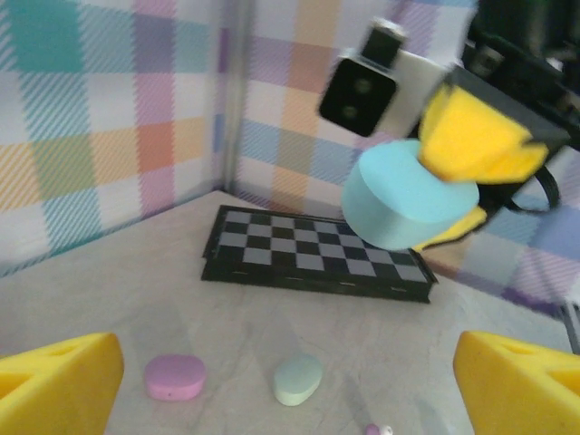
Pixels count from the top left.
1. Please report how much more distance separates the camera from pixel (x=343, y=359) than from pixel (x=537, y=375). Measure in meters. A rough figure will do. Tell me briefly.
I'd say 0.37m.
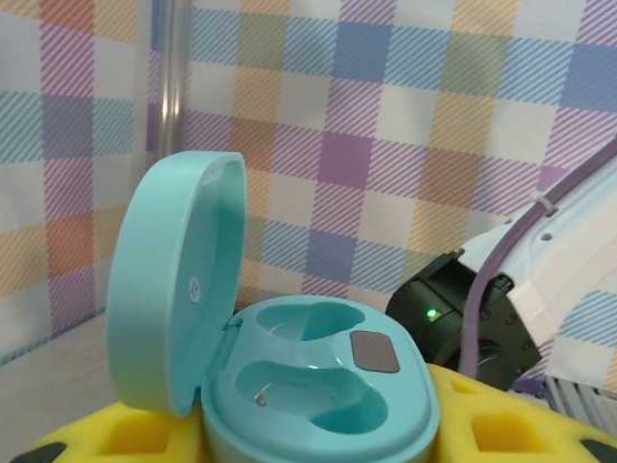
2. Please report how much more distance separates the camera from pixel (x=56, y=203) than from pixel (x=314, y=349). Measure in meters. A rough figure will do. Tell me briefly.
I'd say 0.55m.
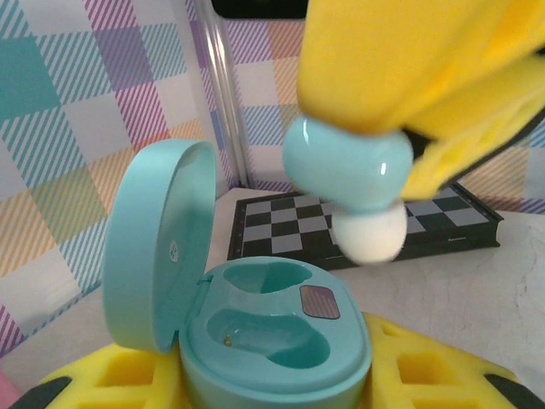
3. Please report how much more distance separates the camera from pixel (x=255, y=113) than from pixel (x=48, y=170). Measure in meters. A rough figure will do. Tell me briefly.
I'd say 0.29m.
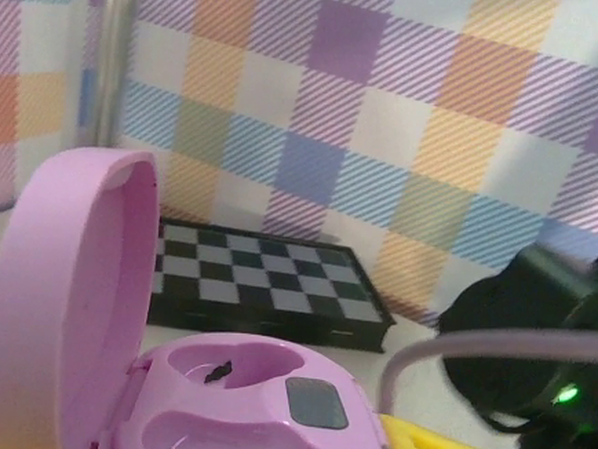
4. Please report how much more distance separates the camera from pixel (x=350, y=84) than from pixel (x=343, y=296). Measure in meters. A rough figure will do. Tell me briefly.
I'd say 0.10m.
